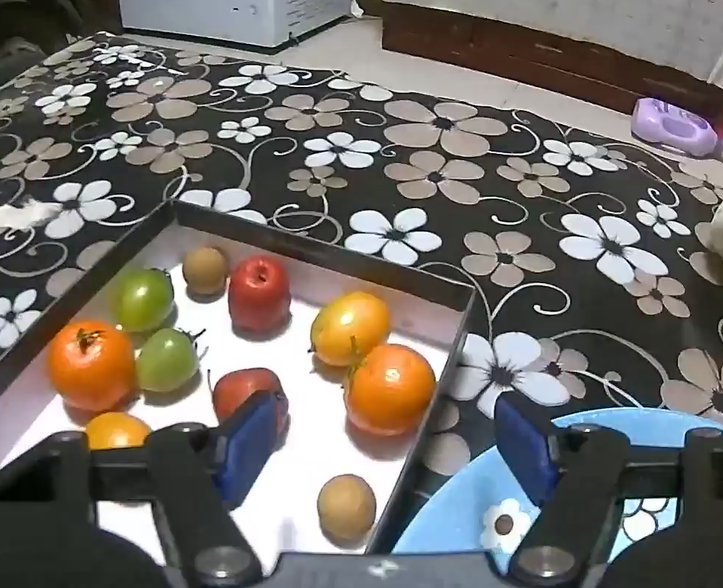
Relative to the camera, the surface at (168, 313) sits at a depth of 271 millimetres.
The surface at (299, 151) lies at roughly 409 millimetres from the camera.
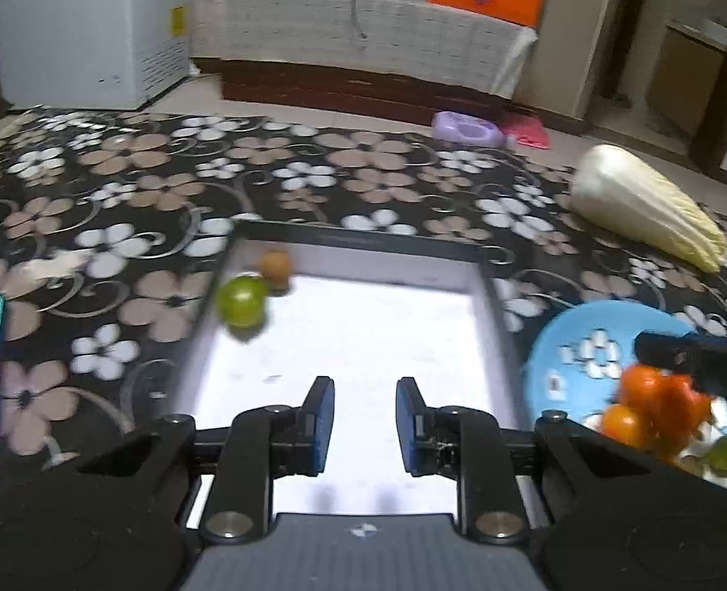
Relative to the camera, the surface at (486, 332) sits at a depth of 287 millimetres.
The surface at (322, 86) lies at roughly 1683 millimetres from the camera.
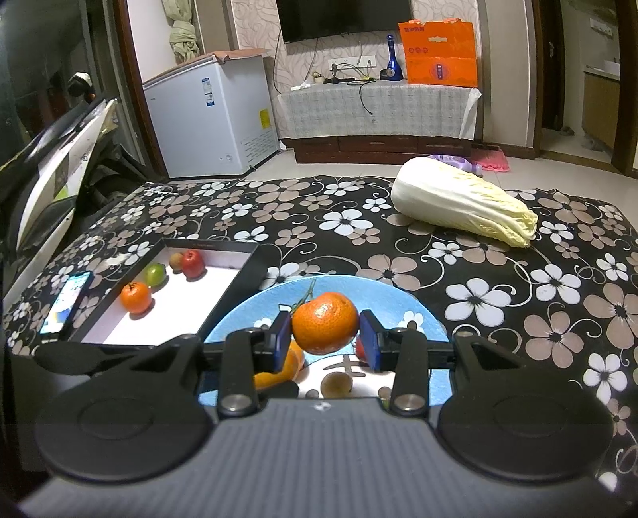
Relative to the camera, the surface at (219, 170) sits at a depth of 1981 millimetres.
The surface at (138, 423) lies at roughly 41 millimetres from the camera.
